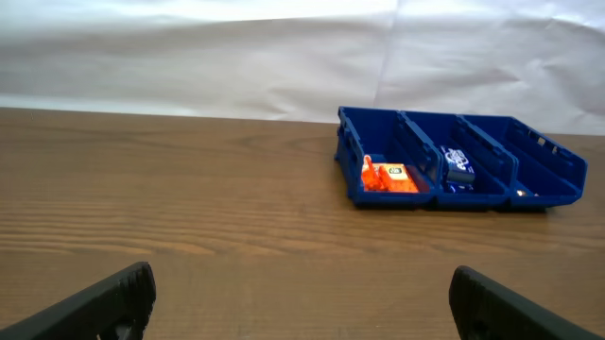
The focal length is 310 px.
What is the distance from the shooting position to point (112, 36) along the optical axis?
0.517 m

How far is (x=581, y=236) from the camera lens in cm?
38.5

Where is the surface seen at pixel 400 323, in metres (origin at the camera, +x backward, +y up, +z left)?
(-0.266, -0.133, -0.091)

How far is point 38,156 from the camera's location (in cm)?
44.2

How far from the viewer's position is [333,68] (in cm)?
56.0

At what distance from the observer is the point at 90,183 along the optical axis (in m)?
0.398

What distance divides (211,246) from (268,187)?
126 millimetres

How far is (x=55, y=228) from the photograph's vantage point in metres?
0.328

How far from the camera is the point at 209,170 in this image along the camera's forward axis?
44.6cm

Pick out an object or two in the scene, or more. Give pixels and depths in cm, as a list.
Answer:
- tray (454, 196): 38.2 cm

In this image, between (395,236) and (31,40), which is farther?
(31,40)

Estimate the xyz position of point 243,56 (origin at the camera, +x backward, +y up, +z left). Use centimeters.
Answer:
(-54.4, 20.4, 9.3)

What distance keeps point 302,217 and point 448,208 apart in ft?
0.657

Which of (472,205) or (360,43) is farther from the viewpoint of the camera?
(360,43)

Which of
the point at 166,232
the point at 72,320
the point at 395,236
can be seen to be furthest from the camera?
the point at 395,236

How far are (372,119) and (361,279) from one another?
267 millimetres

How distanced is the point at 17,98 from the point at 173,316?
57.3cm

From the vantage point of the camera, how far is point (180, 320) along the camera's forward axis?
9.98 inches
